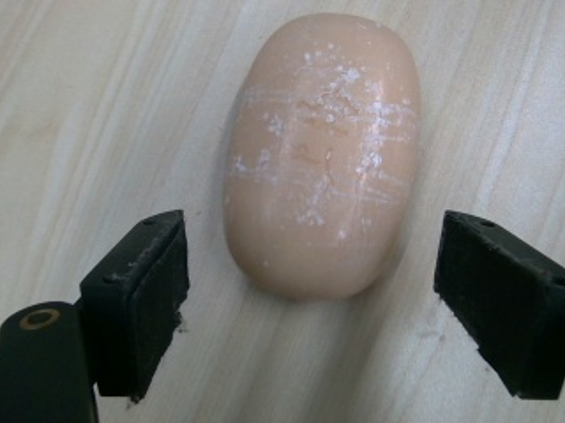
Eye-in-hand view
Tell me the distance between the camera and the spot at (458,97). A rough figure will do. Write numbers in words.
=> Fourteen centimetres
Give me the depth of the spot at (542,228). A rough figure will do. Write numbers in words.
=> Thirteen centimetres
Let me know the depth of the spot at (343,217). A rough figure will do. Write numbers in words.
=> Eleven centimetres
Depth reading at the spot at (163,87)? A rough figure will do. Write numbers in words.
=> Fourteen centimetres
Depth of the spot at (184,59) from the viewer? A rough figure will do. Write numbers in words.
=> Fifteen centimetres
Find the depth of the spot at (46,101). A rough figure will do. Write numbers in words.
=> Fifteen centimetres
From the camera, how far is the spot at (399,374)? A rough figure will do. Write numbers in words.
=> Thirteen centimetres
